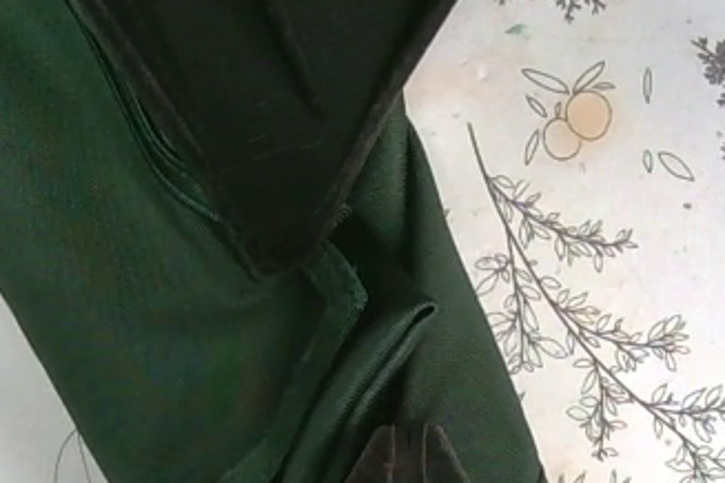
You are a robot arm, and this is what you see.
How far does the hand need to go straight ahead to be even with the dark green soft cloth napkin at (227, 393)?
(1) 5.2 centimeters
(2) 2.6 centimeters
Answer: (2)
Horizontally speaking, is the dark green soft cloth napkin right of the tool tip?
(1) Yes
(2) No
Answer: (2)
